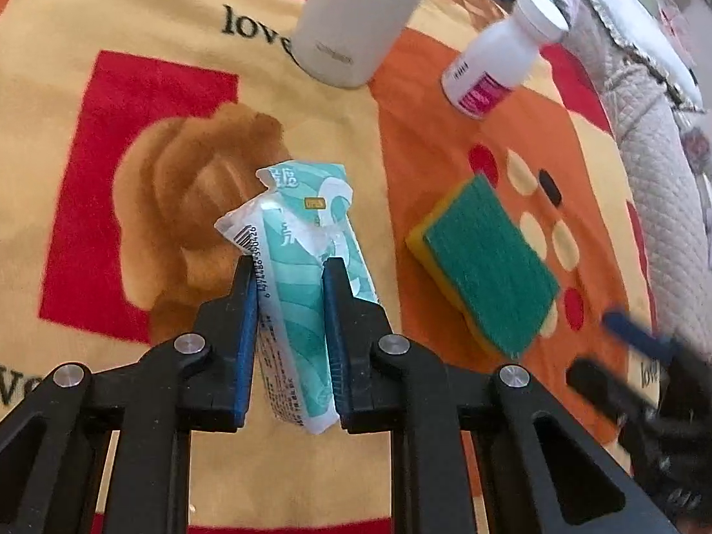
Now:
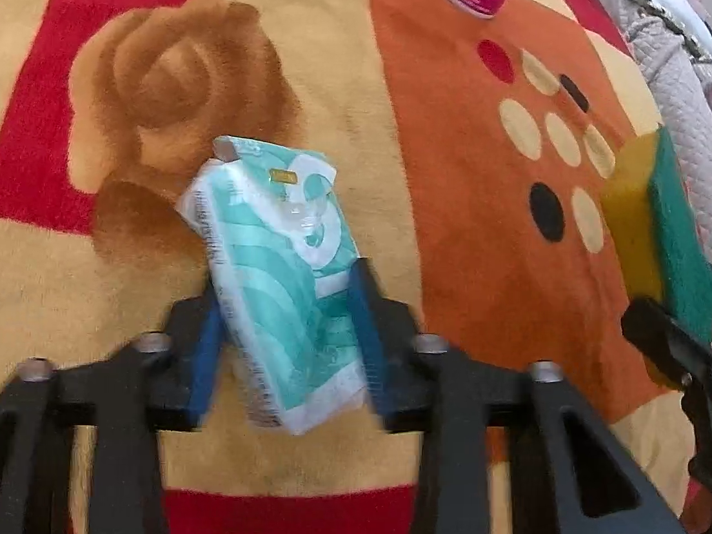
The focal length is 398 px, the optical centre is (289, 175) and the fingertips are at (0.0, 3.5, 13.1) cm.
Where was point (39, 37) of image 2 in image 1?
[76, 143]
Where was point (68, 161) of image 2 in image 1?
[121, 278]
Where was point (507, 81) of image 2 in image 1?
[491, 185]
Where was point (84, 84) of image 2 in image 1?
[128, 202]
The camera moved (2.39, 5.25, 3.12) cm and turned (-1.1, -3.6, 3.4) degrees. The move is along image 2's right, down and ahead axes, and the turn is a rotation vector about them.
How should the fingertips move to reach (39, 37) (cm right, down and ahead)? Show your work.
Match in image 1: (76, 143)
Lens distortion: too large to triangulate
Depth ≈ 15.8 cm
Right of the camera ≈ -12.2 cm
Down from the camera ≈ -6.7 cm
From the fingertips = (right, down, depth) − fingertips = (-12.2, -6.7, 15.8) − (0.0, 3.5, 13.1) = (-12.2, -10.2, 2.7) cm
Would closing now pinch that exact spot? no
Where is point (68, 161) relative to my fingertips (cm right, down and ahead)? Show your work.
Match in image 1: (121, 278)
Lens distortion: too large to triangulate
Depth ≈ 13.8 cm
Right of the camera ≈ -8.6 cm
Down from the camera ≈ -0.5 cm
From the fingertips = (right, down, depth) − fingertips = (-8.6, -0.5, 13.8) − (0.0, 3.5, 13.1) = (-8.6, -4.0, 0.7) cm
Would closing now pinch that exact spot? no
